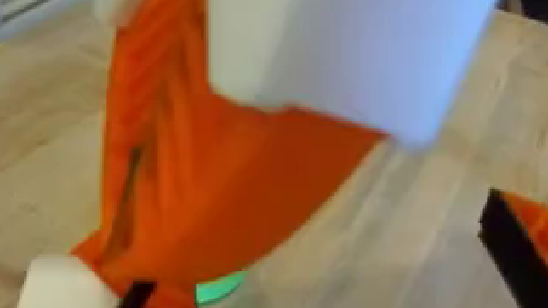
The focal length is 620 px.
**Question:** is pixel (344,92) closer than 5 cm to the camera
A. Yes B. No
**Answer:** B. No

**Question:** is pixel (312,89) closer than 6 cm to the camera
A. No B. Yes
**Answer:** A. No

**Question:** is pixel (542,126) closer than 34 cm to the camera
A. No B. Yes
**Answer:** A. No

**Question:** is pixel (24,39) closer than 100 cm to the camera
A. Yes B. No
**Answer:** A. Yes

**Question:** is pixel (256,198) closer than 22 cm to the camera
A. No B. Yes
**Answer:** B. Yes

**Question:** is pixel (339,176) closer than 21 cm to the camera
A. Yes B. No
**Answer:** A. Yes

